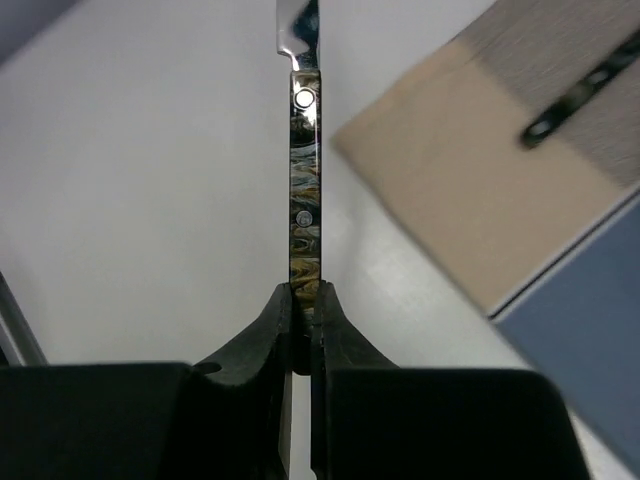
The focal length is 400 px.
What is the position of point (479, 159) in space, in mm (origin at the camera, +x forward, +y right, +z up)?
(235, 94, 50)

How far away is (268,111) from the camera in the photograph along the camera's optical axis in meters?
0.27

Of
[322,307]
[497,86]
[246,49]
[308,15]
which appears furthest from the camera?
[246,49]

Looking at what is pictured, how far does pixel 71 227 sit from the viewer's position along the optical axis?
27.3 centimetres

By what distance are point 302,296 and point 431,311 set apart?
0.11 m

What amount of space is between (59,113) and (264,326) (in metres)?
0.30

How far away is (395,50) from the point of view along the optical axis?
265 millimetres

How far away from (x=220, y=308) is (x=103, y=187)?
127 mm

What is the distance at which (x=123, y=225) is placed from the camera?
267mm

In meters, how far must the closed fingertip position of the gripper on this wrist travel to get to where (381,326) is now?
0.09

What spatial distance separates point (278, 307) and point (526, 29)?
9.80 inches

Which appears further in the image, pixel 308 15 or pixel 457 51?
pixel 457 51

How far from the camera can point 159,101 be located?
0.29m

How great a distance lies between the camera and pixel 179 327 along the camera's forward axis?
0.797ft

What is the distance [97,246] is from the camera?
26.6cm

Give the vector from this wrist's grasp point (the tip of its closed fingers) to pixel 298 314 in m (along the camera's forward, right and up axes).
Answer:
(-0.026, -0.002, -0.003)

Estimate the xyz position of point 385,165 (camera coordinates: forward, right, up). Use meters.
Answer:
(0.245, 0.039, 0.048)

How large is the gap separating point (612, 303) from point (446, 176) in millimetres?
110

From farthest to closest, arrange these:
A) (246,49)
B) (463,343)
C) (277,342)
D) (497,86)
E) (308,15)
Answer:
(246,49)
(497,86)
(463,343)
(308,15)
(277,342)

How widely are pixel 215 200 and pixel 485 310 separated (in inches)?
6.99

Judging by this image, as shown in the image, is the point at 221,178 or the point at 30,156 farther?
the point at 30,156

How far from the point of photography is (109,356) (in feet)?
0.81

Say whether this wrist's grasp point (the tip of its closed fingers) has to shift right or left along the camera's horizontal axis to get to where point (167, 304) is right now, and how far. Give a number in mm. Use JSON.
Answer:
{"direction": "left", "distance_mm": 92}

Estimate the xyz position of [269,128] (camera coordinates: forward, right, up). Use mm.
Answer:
(266, -35, 77)

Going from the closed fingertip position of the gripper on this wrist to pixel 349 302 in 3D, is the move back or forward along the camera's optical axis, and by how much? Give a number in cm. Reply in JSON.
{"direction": "forward", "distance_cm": 8.0}

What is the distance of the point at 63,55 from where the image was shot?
31.4 cm
